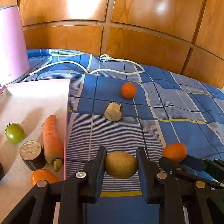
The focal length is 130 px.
Query: The brownish-yellow kiwi at (x=121, y=164) is how far from the camera? Give it in cm.
Result: around 9.7 cm
Query: Which has the larger depth value, the green tomato at (x=14, y=132) or the cut dark stub at (x=32, y=154)?
Result: the green tomato
Query: Please report the distance between the lens and the carrot at (x=51, y=137). Give it in cm.
Result: around 16.1 cm
